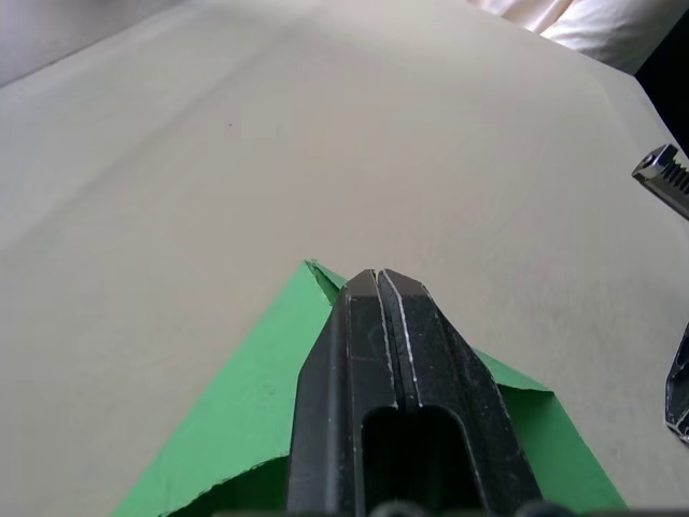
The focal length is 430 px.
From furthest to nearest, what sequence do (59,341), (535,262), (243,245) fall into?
(535,262) → (243,245) → (59,341)

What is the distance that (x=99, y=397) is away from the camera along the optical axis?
10.8 cm

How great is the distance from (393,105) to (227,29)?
12.6 cm

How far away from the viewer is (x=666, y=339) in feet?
0.62

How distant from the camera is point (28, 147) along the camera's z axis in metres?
0.16

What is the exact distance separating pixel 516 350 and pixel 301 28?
28.7cm

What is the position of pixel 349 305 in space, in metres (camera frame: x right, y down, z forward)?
(0.001, 0.008, 0.074)

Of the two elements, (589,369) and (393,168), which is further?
(393,168)

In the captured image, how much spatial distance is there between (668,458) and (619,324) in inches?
2.32

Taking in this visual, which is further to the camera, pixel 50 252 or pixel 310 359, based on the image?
pixel 50 252

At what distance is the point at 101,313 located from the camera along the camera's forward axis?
124mm

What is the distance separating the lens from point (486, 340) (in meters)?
0.16

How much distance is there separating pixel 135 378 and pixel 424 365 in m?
0.09

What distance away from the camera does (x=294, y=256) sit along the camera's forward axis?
157 millimetres

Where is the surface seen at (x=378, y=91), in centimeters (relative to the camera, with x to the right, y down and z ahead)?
(2.2, -11.1, 28.3)

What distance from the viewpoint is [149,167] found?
0.17 meters

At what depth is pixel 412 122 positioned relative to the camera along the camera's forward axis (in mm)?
265

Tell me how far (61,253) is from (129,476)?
7.6 cm

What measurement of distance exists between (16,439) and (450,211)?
18.1 centimetres

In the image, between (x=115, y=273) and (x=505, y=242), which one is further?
(x=505, y=242)

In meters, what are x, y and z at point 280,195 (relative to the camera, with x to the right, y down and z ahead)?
(-0.028, -0.026, 0.181)

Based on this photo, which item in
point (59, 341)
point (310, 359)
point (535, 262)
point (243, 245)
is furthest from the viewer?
point (535, 262)

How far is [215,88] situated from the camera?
0.23m
